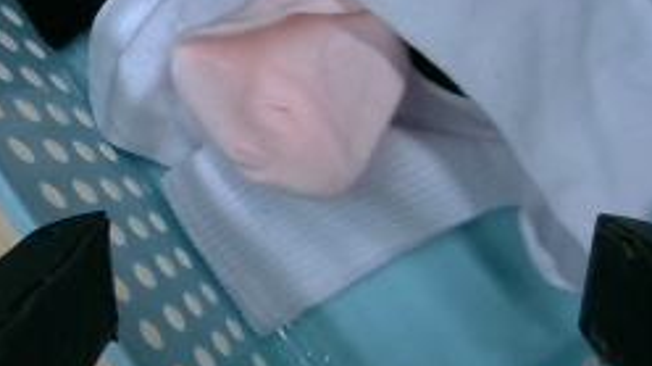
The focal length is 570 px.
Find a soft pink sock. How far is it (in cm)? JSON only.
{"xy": [285, 104], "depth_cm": 18.3}
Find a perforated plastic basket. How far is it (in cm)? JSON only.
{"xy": [138, 285], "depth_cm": 16.0}
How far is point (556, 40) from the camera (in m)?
0.16
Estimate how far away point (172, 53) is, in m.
0.18
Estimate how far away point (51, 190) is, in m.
0.15
